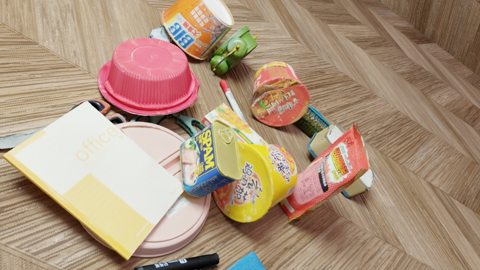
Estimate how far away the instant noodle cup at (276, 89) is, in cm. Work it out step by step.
Edges: (280, 61), (280, 126)
Physical span across the line of sight: about 15.8 cm
Span in pixels = 126 - 61 = 65 px
Focal length: about 340 px
Depth = focal length * physical span / span in pixels = 340 * 15.8 / 65 = 82.6 cm
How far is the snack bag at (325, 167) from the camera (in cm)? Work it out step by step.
Edges: (286, 213), (364, 143)
Physical span across the line of sight: about 19.8 cm
Span in pixels = sqrt((364 - 286)^2 + (213 - 143)^2) = 105 px
Depth = focal length * physical span / span in pixels = 340 * 19.8 / 105 = 64.1 cm
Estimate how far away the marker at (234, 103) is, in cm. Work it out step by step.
Edges: (223, 79), (244, 121)
Physical span across the line of sight: about 11.1 cm
Span in pixels = sqrt((244 - 223)^2 + (121 - 79)^2) = 47 px
Depth = focal length * physical span / span in pixels = 340 * 11.1 / 47 = 80.3 cm
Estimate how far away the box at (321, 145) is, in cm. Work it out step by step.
Edges: (318, 131), (364, 192)
Physical span across the line of sight: about 18.2 cm
Span in pixels = sqrt((364 - 318)^2 + (192 - 131)^2) = 76 px
Depth = focal length * physical span / span in pixels = 340 * 18.2 / 76 = 81.4 cm
